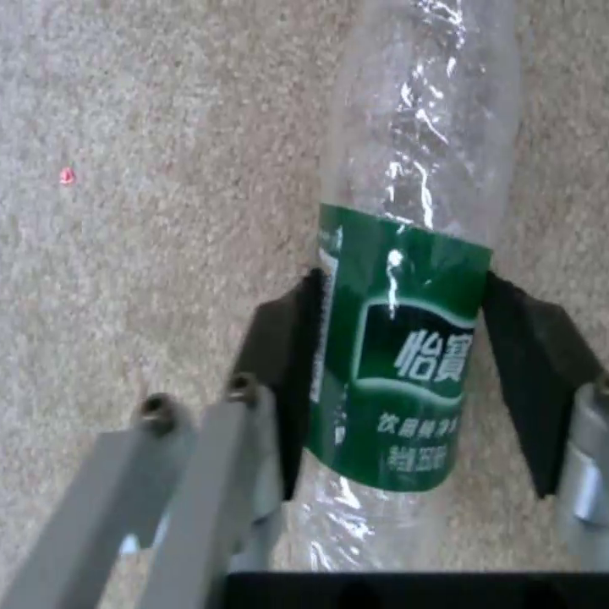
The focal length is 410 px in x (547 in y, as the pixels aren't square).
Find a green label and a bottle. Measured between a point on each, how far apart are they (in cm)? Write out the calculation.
Green label: pixel (405, 284), depth ≈ 11.3 cm
Bottle: pixel (425, 115), depth ≈ 11.5 cm
Offset across the image ≈ 3.6 cm
Depth offset = 11.5 - 11.3 = 0.2 cm
Distance = √(offset across the image² + depth offset²) = √(3.6² + 0.2²) = 3.6 cm
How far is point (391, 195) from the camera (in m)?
0.12
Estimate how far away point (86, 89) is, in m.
0.20
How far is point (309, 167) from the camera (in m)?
0.17
